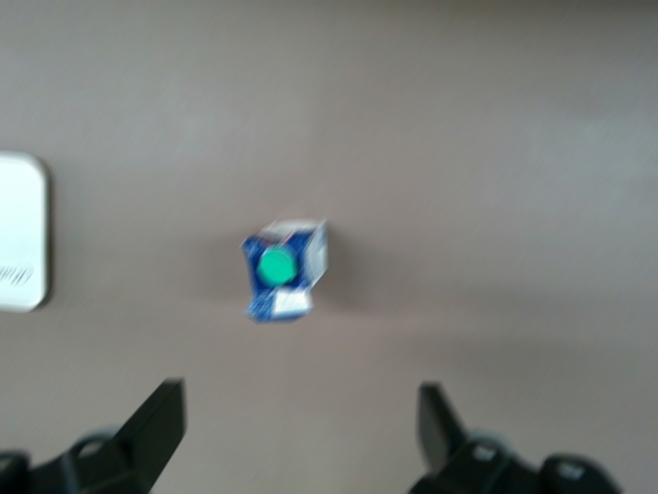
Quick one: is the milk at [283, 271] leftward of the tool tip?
yes
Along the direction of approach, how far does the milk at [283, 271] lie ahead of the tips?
200 millimetres
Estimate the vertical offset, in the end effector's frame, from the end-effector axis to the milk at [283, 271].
up by 16 millimetres
